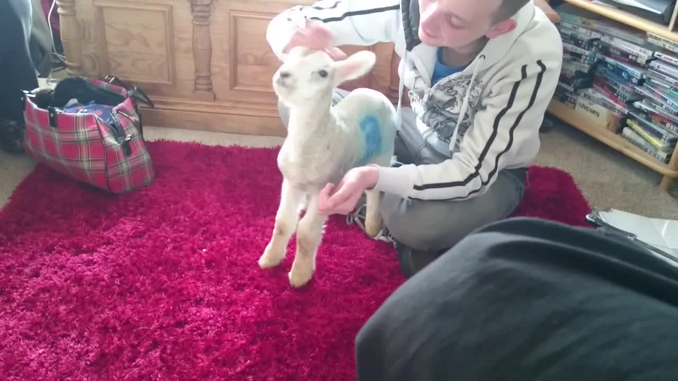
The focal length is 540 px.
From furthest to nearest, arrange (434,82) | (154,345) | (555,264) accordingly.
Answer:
(434,82) > (154,345) > (555,264)

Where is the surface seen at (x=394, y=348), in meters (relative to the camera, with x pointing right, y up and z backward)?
(0.04, -0.12, -0.42)

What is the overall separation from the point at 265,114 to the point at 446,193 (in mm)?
879

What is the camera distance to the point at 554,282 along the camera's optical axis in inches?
15.7

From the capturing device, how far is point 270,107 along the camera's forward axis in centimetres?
177

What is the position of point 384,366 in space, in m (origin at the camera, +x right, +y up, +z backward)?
(0.04, -0.14, -0.44)

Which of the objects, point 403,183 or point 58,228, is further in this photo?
point 58,228

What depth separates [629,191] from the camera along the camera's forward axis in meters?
1.70

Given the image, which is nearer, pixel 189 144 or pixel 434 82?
pixel 434 82

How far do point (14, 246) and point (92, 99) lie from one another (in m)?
0.54

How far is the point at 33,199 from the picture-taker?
53.1 inches

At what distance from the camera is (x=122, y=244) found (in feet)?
4.02

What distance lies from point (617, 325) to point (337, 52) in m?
0.83

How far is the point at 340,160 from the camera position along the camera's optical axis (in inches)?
41.2

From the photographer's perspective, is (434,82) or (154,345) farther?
(434,82)

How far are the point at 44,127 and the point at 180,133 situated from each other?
1.53 ft

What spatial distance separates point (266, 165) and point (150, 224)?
41 centimetres

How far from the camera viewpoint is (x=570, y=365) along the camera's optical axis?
0.35 metres

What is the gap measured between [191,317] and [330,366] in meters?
0.29

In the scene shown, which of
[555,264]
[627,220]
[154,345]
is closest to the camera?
[555,264]

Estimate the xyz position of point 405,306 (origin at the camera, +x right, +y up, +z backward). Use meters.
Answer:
(0.05, -0.09, -0.43)

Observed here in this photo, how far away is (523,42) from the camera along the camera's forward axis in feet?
3.38

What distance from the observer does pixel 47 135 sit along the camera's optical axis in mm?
1357
